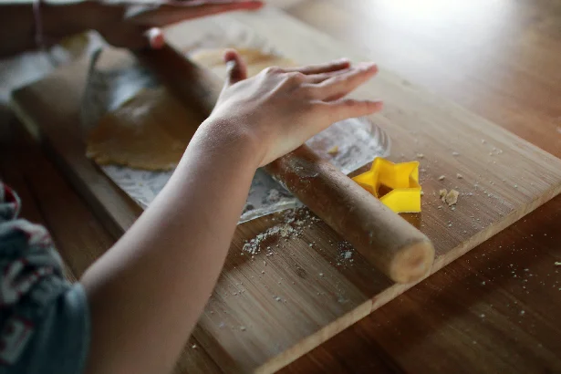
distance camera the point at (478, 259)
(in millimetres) around 627 mm
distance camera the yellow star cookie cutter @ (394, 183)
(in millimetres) around 682 mm
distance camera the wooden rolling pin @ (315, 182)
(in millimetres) around 642 mm
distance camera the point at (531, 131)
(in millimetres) around 759 mm
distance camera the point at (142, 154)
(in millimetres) around 749 mm
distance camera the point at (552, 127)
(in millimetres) around 764 mm
